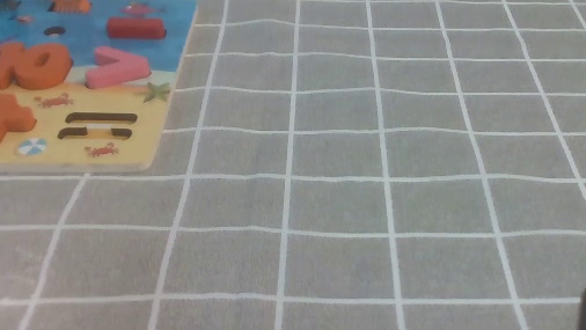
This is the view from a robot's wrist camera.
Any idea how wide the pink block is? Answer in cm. 3.1
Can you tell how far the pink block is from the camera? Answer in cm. 39.0
